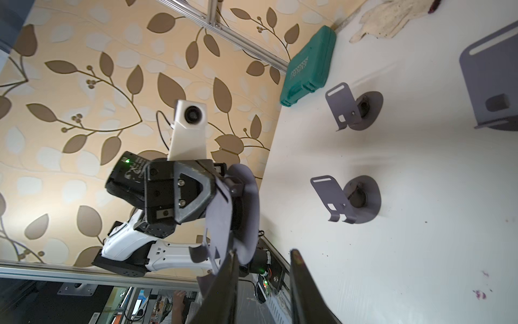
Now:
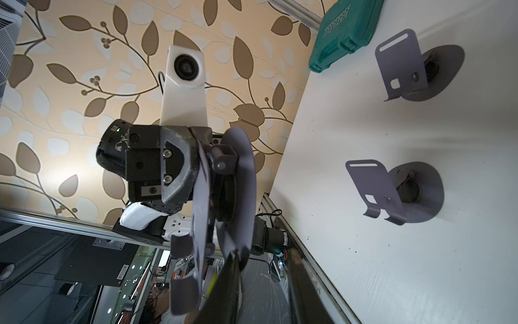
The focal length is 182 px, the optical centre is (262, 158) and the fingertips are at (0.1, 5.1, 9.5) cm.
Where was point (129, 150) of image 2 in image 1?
[148, 181]
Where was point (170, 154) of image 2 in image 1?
[184, 183]
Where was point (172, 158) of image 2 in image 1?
[185, 186]
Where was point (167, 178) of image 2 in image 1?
[182, 202]
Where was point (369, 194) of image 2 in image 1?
[330, 203]
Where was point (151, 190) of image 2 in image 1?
[164, 213]
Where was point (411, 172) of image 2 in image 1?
[359, 183]
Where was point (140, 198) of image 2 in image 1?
[154, 220]
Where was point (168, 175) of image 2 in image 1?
[182, 200]
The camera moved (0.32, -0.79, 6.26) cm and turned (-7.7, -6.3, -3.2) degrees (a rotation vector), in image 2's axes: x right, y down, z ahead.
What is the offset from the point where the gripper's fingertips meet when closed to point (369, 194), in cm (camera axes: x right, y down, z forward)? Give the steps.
Same point in image 1: (330, 203)
Lens distortion: small
Corrected for the turn = (330, 203) rotated by (7.7, 6.3, 3.2) degrees = (350, 184)
Disparity in x = 350 - 369 = -19 px
Pixels from centre = 350 - 262 = 88 px
Depth = (focal length * move right - pixels from centre * move ahead) / disparity = (182 * 0.32 - 88 * 6.26) / (-19) = (58.24 - 550.88) / (-19) = -492.64 / (-19) = 25.9 cm
Right of the camera: about 15.2 cm
Down from the camera: about 4.8 cm
From the fingertips = (right, down, depth) - fingertips = (15.2, 4.8, 25.9) - (0.1, 5.1, 9.5) = (15.1, -0.3, 16.4) cm
If I closed now, would that point be between the fingertips? no
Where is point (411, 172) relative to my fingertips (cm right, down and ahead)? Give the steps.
Same point in image 1: (359, 183)
Lens distortion: small
Corrected for the turn = (359, 183) rotated by (7.7, 6.3, 3.2) degrees = (384, 165)
Disparity in x = 384 - 411 = -27 px
Pixels from centre = 384 - 262 = 122 px
Depth = (focal length * move right - pixels from centre * move ahead) / disparity = (182 * 0.32 - 122 * 6.26) / (-27) = (58.24 - 763.72) / (-27) = -705.48 / (-27) = 26.1 cm
Right of the camera: about 21.4 cm
Down from the camera: about 1.8 cm
From the fingertips = (right, down, depth) - fingertips = (21.4, 1.8, 26.1) - (0.1, 5.1, 9.5) = (21.3, -3.3, 16.6) cm
If I closed now, would that point be between the fingertips? no
